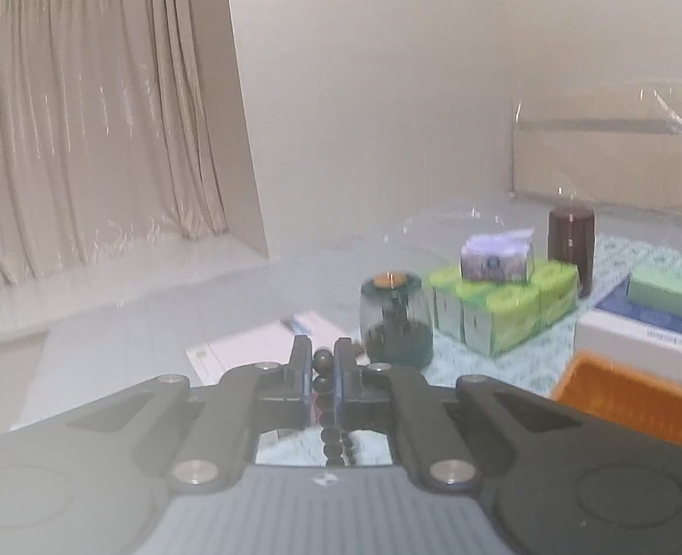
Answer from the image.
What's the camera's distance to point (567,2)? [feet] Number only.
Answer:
4.5
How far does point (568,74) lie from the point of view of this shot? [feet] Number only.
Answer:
5.0
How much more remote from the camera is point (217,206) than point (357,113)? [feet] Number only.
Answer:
1.6
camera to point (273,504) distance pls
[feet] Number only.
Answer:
0.2
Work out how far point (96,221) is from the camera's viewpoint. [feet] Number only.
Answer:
5.9
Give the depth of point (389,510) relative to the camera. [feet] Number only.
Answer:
0.2
